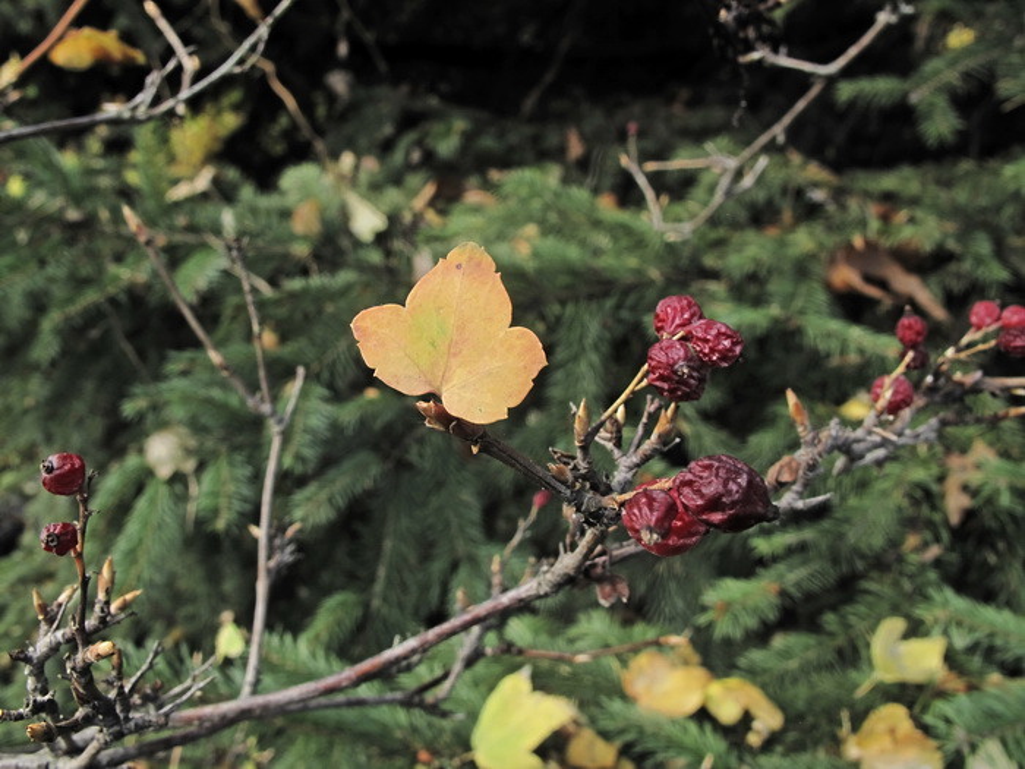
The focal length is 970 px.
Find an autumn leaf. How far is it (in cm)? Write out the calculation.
Location: (454, 340)
Opposite edges: (365, 309), (535, 375)
Size in pixels = sqrt((535 - 365)^2 + (375 - 309)^2) = 182 px
Physical size ≈ 2.3 cm
Distance from the camera = focal length * physical size / size in pixels = 970 * 2.3 / 182 = 12.3 cm
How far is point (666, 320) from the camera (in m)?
0.15
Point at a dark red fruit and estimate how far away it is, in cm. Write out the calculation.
Location: (724, 494)
Opposite edges: (677, 476), (778, 513)
Size in pixels = sqrt((778 - 677)^2 + (513 - 476)^2) = 108 px
Physical size ≈ 1.5 cm
Distance from the camera = focal length * physical size / size in pixels = 970 * 1.5 / 108 = 13.5 cm
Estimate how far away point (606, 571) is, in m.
0.16
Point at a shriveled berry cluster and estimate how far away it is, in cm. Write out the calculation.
Location: (697, 504)
Opposite edges: (625, 526), (765, 485)
Size in pixels = sqrt((765 - 625)^2 + (526 - 485)^2) = 146 px
Physical size ≈ 2.0 cm
Distance from the camera = focal length * physical size / size in pixels = 970 * 2.0 / 146 = 13.3 cm
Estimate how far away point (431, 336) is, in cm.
12.4
